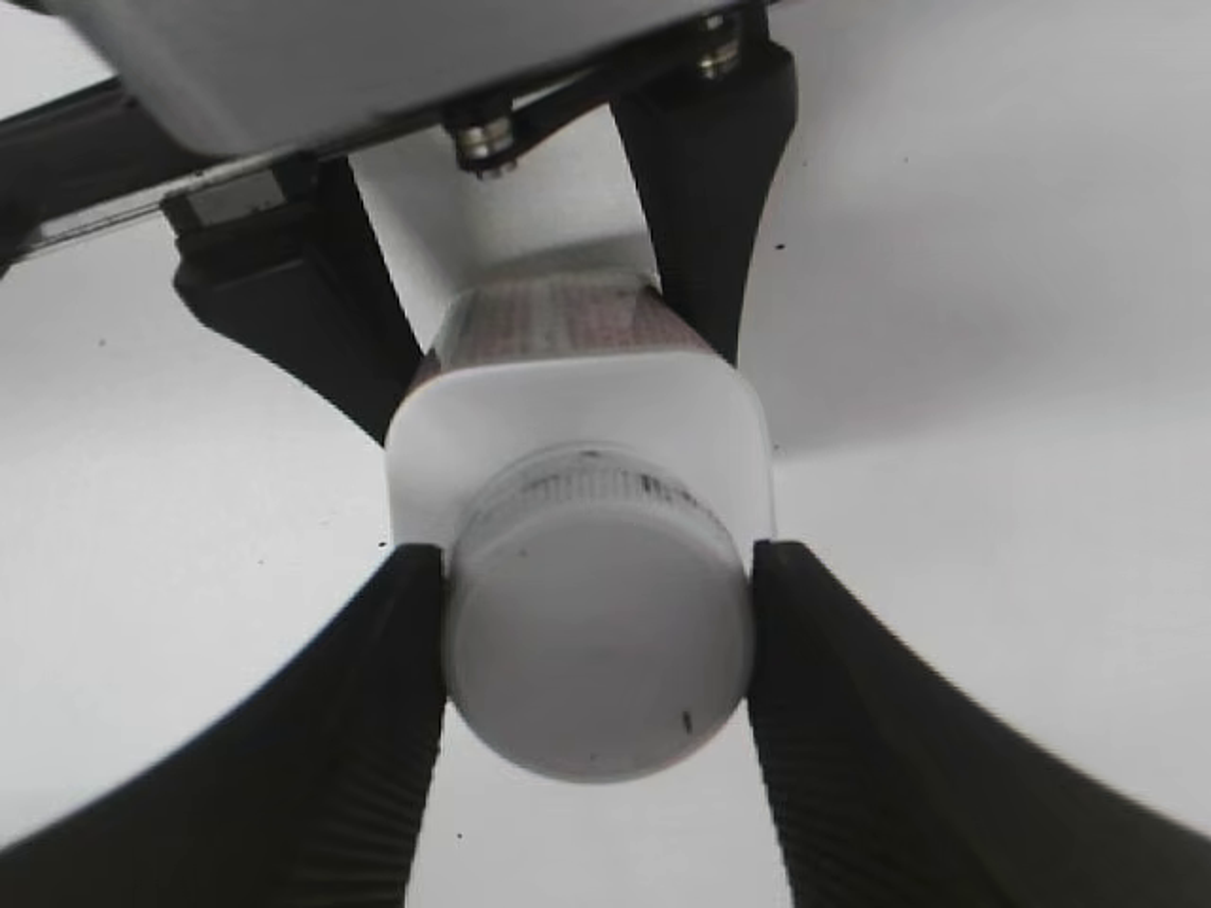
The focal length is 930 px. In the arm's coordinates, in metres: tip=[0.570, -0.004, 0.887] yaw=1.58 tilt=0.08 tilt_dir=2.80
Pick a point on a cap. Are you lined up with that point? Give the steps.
Cap: pixel (596, 651)
Going straight down, the gripper lands at: (600, 614)
Error right in the image ≈ -0.001 m
Error up in the image ≈ 0.002 m
Image right, in the arm's axes = (cos(yaw), sin(yaw)) = (cos(1.58), sin(1.58)) = (-0.009, 1.000)
Image up, in the arm's axes = (-sin(yaw), cos(yaw)) = (-1.000, -0.009)
Move = error right * image right + error up * image up = -0.001 * (-0.009, 1.000) + 0.002 * (-1.000, -0.009) = (-0.002, -0.001) m
Goal = tip + move = (0.570, -0.004) + (-0.002, -0.001) = (0.568, -0.005) m
Distance to move = sqrt((-0.002)^2 + (-0.001)^2) = 0.002 m
Lined up (within 0.02 m)? 0.002 < 0.02, so yes
